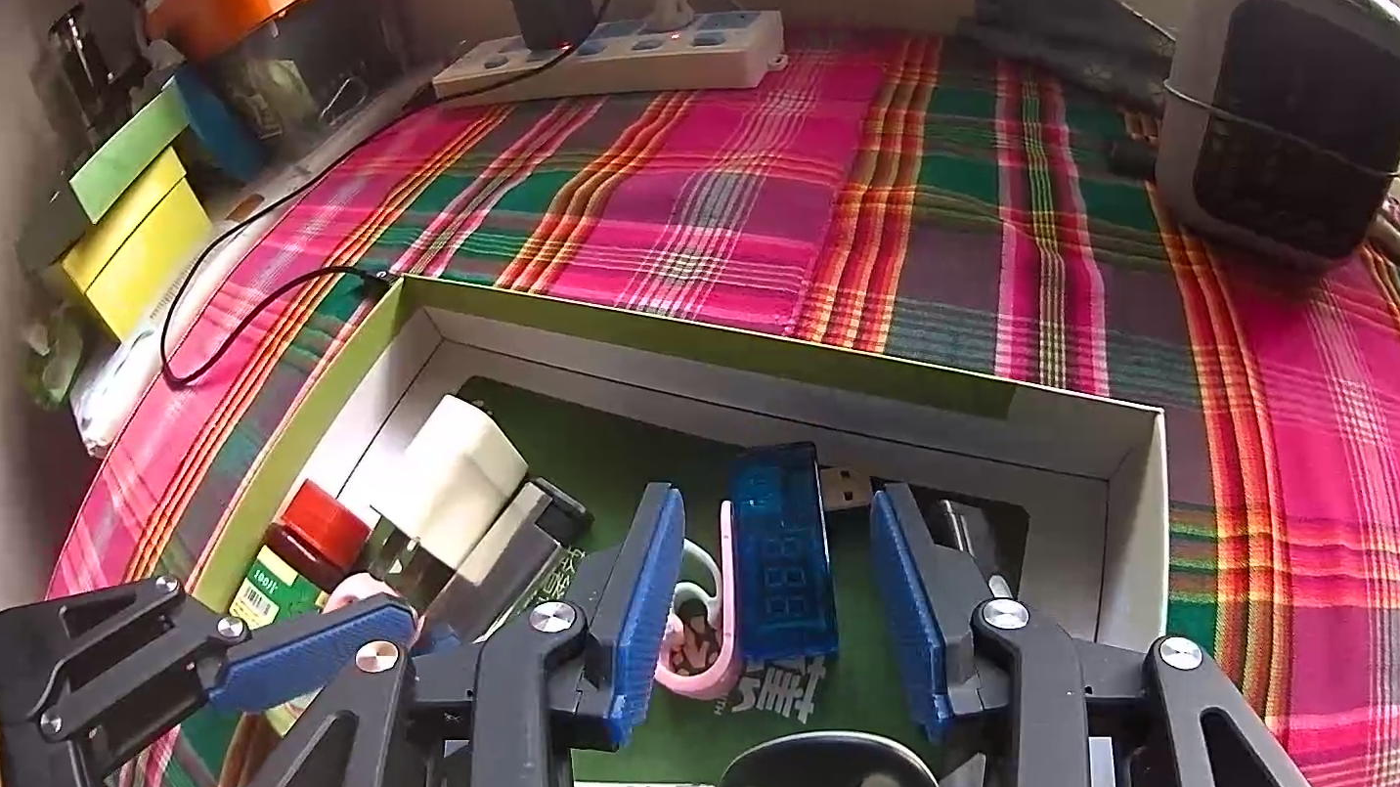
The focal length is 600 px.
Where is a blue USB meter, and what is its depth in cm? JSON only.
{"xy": [777, 512], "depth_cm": 13.6}
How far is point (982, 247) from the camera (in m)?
0.21
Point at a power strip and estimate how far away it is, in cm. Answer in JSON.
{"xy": [723, 49], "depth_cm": 31.0}
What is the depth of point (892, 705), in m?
0.12
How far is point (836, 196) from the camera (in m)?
0.24
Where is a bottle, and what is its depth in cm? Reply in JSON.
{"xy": [316, 539], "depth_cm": 13.0}
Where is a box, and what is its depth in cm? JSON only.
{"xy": [1087, 463], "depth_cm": 13.9}
